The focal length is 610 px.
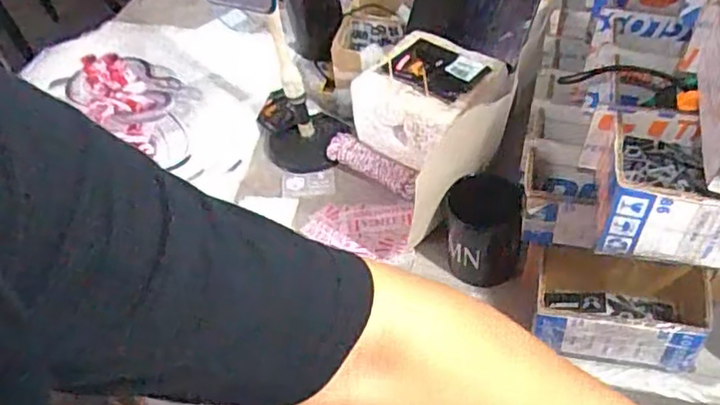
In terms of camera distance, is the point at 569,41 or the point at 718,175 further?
the point at 569,41

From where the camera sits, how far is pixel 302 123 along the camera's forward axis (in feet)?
2.799

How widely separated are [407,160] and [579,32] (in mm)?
264

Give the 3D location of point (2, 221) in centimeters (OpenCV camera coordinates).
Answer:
(-10.8, 0.7, 20.7)

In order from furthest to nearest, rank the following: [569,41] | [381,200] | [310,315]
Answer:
1. [381,200]
2. [569,41]
3. [310,315]

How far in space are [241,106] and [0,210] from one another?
76.1 cm

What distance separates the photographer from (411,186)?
752mm

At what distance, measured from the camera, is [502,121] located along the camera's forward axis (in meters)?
0.588

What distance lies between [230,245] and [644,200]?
11.43 inches

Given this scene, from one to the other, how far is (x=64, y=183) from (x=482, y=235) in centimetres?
46.1

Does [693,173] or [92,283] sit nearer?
[92,283]

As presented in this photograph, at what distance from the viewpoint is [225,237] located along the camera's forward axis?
0.904 feet

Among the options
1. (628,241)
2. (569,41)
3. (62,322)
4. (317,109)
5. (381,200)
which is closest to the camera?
(62,322)

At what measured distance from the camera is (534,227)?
0.557 meters

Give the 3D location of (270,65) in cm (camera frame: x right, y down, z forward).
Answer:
(-13.0, -20.6, 98.2)

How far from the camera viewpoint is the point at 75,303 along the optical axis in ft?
0.736

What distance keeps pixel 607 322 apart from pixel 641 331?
0.033 metres

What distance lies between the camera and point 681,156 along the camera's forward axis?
45.4 cm

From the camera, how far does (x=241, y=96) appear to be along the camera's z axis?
3.154 feet

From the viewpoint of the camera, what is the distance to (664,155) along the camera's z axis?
0.464 m

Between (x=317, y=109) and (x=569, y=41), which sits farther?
(x=317, y=109)

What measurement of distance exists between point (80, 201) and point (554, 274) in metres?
0.498

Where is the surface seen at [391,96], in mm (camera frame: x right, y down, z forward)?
(40, -123, 731)
